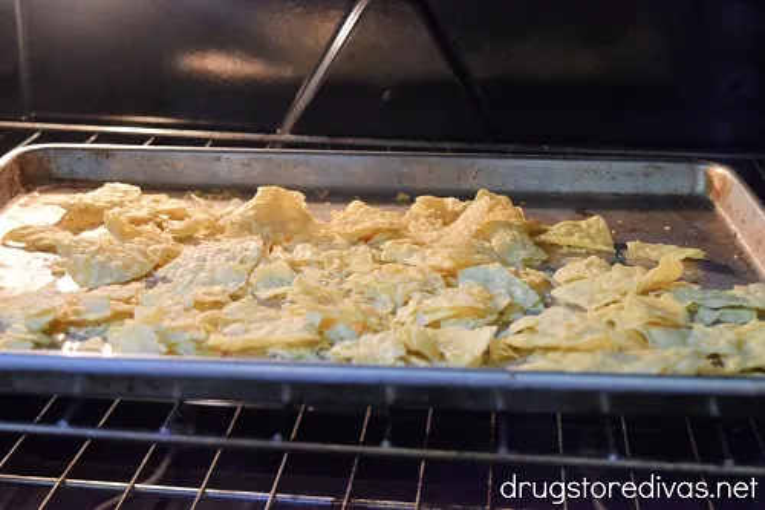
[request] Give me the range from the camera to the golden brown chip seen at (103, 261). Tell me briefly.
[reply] The camera is separated from the golden brown chip seen at (103, 261) by 0.82 m.
